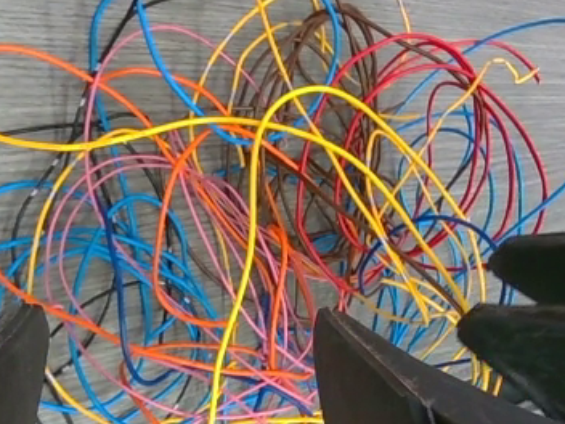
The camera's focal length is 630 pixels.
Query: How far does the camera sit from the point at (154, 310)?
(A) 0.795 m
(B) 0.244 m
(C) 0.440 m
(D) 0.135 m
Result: B
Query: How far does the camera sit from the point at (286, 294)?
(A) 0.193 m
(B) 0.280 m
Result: B
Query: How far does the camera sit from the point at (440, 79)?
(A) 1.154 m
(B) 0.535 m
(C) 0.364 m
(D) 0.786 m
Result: C
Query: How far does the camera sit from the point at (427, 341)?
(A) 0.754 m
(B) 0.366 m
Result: B
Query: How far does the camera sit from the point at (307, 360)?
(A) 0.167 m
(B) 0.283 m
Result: B
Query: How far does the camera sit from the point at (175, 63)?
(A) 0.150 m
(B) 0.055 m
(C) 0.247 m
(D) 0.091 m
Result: C
